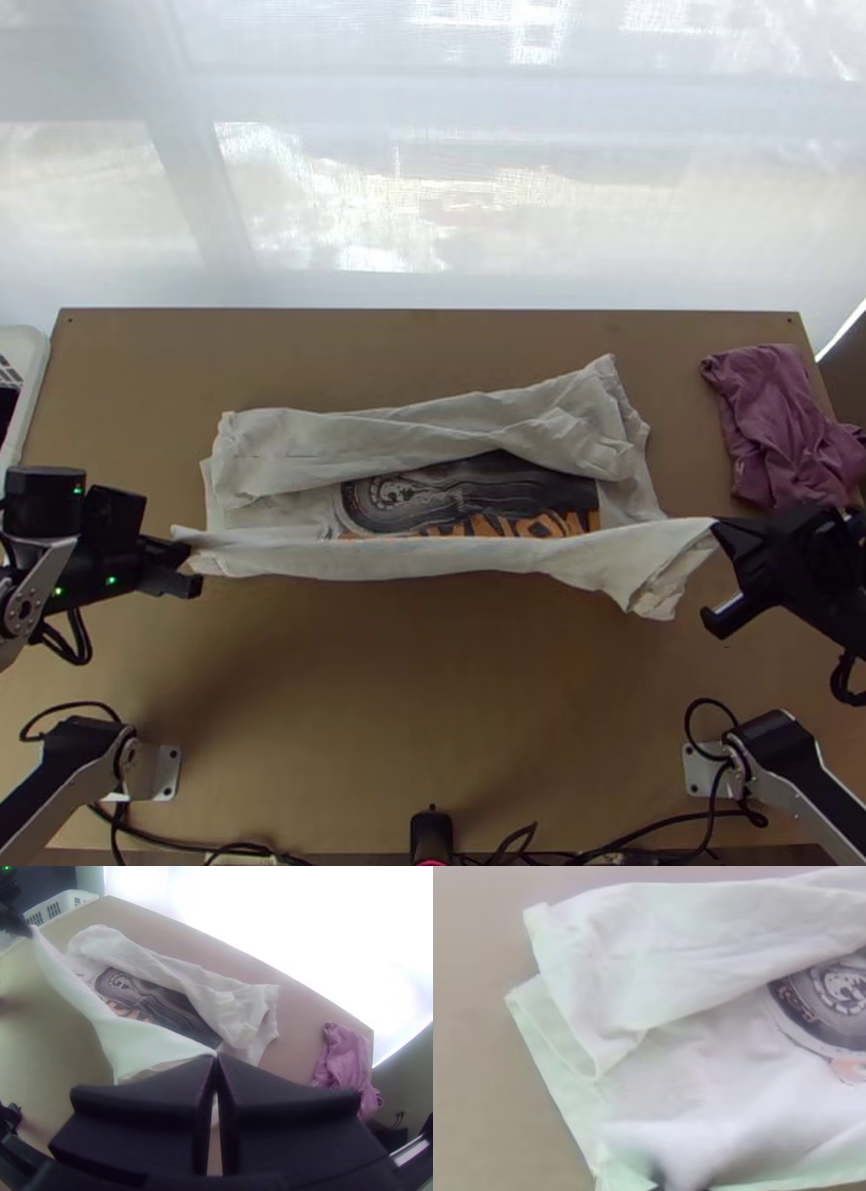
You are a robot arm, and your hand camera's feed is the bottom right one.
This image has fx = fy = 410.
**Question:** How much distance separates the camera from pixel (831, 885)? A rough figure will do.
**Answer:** 14 inches.

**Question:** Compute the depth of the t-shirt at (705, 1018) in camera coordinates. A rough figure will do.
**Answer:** 11 inches.

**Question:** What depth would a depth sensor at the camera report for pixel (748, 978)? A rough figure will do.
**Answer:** 11 inches.

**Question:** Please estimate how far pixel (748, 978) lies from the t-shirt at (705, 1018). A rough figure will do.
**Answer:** 2 inches.

